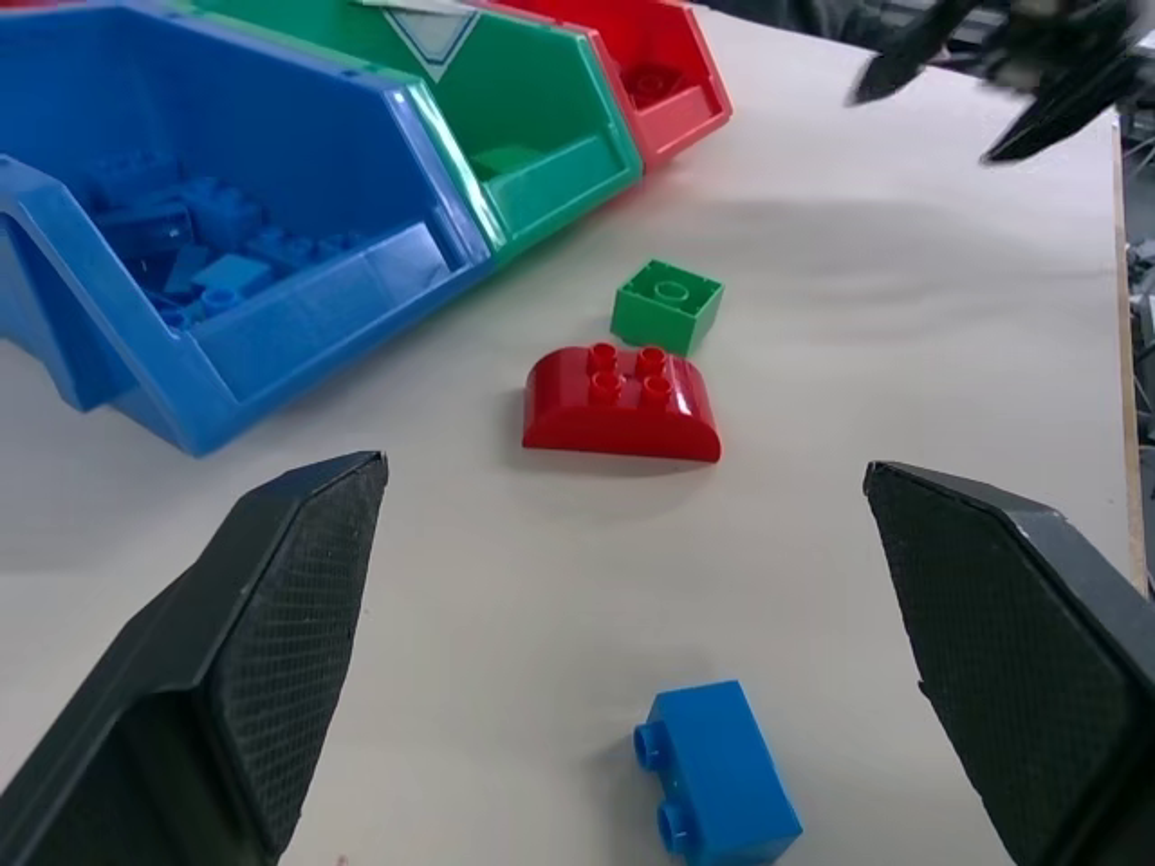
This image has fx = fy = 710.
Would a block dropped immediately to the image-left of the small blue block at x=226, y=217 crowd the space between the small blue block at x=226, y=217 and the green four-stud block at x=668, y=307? No
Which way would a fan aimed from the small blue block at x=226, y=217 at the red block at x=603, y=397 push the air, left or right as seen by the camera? Right
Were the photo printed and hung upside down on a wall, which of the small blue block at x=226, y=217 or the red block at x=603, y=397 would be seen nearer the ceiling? The red block
